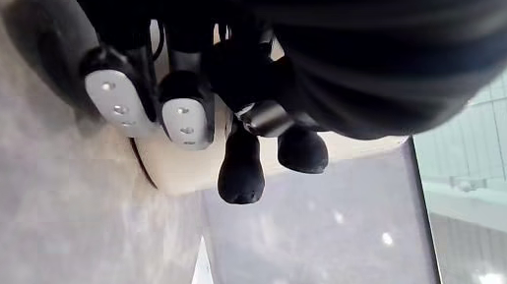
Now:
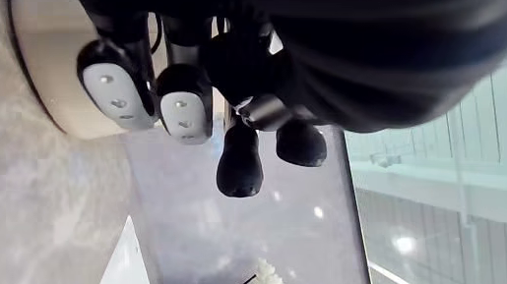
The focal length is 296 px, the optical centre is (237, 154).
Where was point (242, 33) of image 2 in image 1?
on the gripper
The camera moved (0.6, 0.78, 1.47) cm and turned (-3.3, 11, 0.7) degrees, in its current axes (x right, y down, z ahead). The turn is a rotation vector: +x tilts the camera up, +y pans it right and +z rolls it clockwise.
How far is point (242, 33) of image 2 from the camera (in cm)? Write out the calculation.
In image 1: it moves with the camera, so can't triangulate
Depth by eye ≈ 8.8 cm
